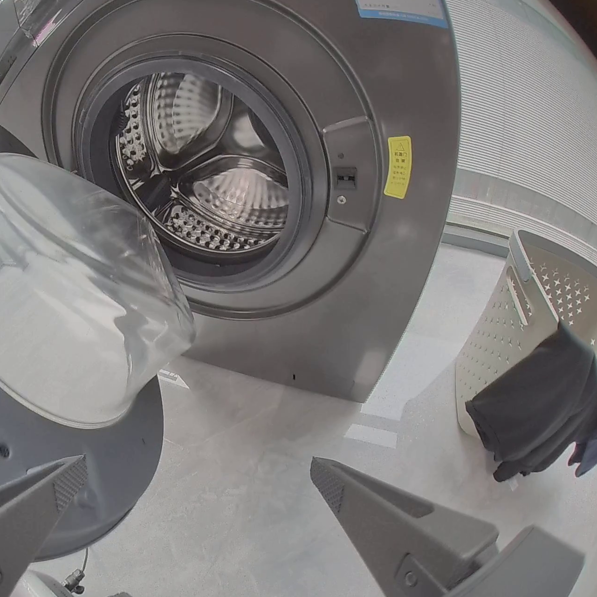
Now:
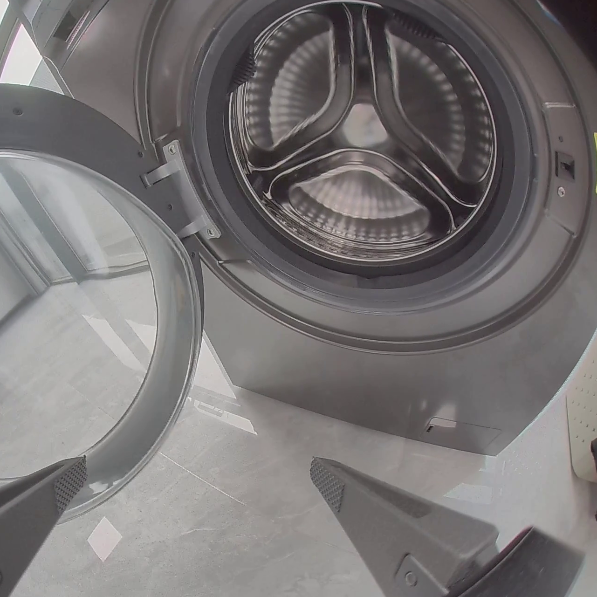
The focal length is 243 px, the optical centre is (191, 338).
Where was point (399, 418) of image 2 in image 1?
[271, 368]
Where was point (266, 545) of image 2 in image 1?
[178, 467]
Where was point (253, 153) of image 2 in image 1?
[163, 156]
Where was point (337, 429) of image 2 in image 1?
[232, 378]
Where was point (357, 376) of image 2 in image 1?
[228, 336]
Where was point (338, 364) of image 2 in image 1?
[212, 327]
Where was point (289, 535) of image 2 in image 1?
[193, 459]
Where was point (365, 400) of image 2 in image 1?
[242, 354]
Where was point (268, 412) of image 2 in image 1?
[182, 367]
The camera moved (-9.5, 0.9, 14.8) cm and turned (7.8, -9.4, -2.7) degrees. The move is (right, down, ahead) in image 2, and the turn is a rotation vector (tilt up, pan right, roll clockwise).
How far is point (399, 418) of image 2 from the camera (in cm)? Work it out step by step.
Match in image 1: (271, 368)
Lens distortion: too large to triangulate
Depth by eye ≈ 31.4 cm
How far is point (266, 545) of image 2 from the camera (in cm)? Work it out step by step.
Match in image 1: (178, 467)
Lens distortion: too large to triangulate
Depth by eye ≈ 33.3 cm
